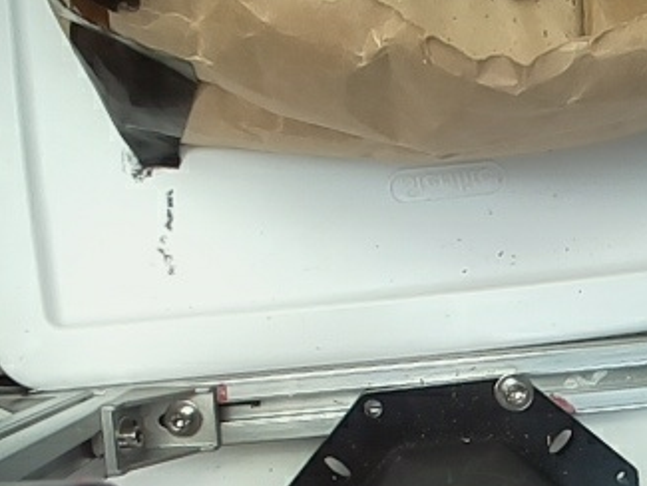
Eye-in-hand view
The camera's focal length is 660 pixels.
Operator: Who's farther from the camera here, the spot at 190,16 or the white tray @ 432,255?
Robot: white tray @ 432,255
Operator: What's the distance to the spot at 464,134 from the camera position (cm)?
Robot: 18.3
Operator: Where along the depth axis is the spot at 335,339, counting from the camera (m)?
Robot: 0.278
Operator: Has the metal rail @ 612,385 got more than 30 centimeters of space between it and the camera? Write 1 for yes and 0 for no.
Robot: 0
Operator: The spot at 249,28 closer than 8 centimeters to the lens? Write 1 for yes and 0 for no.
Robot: 0
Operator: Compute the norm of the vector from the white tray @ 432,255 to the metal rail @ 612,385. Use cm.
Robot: 9.2
